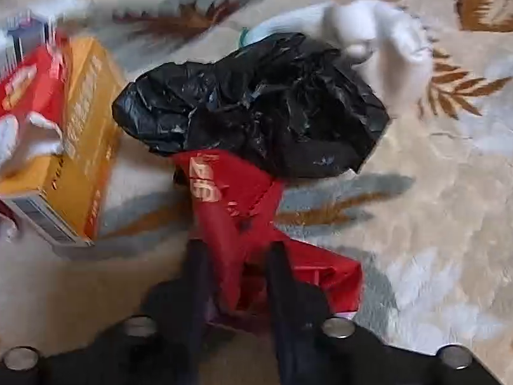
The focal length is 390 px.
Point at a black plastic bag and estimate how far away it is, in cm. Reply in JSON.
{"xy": [287, 103], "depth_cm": 14.0}
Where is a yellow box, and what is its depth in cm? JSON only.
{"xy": [57, 195], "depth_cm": 14.3}
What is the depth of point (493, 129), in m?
0.207
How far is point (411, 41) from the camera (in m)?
0.155
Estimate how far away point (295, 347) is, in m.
0.074
